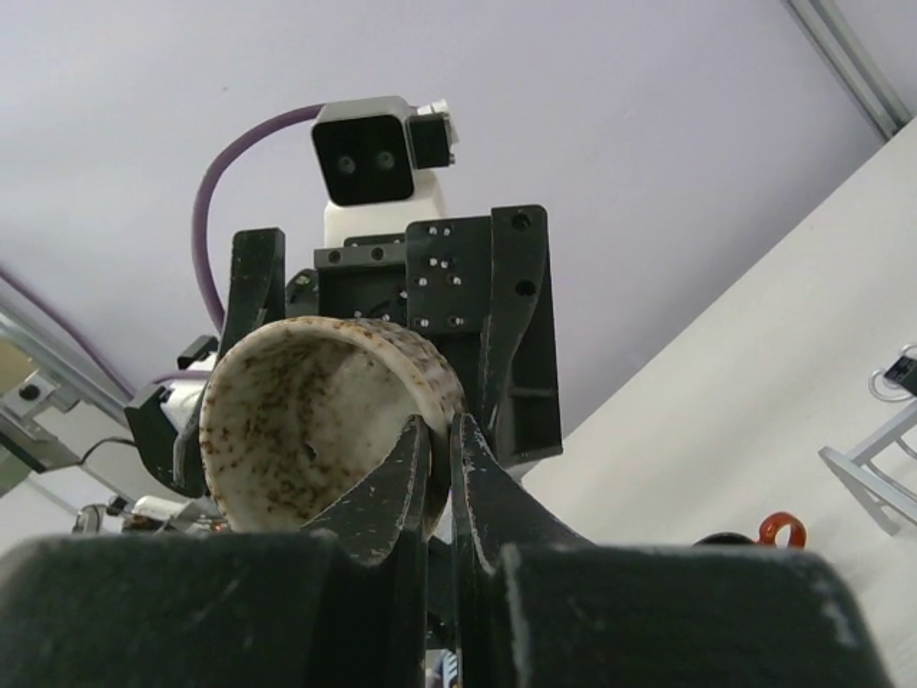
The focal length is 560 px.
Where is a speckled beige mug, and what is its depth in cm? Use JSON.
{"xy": [310, 400], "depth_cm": 17.9}
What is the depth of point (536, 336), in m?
0.225
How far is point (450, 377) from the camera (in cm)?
16.0
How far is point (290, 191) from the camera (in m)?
0.740
